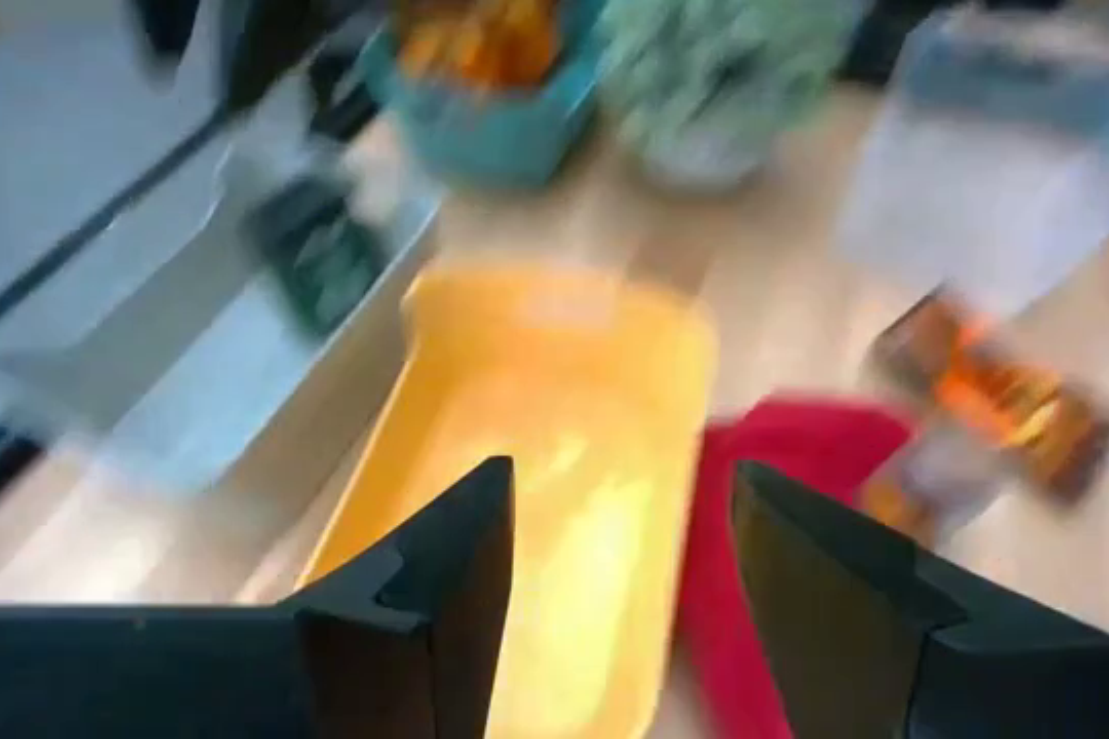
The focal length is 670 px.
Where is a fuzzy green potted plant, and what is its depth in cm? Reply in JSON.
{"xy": [715, 64], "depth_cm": 38.3}
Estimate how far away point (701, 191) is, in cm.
47.1
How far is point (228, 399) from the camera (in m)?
0.371
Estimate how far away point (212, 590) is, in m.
0.313
